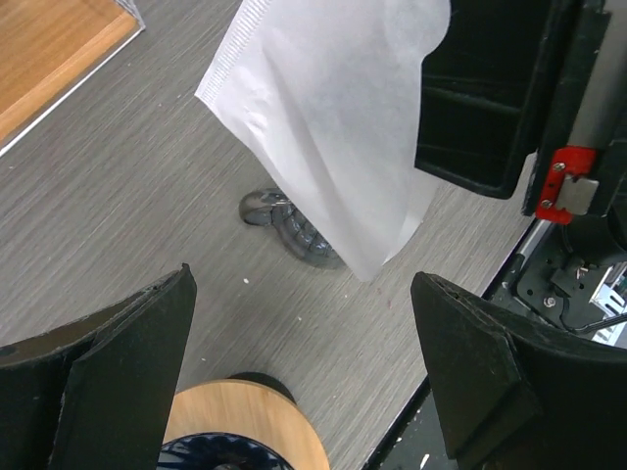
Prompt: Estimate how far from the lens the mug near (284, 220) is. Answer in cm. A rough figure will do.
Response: 34 cm.

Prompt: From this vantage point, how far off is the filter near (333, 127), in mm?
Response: Roughly 130 mm.

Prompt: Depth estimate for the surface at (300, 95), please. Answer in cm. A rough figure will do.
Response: Maybe 13 cm.

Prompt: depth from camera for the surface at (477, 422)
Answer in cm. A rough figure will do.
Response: 9 cm or so.

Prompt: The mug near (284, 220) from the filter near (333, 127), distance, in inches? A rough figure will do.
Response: Roughly 8 in in a straight line.

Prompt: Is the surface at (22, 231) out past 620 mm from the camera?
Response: No.

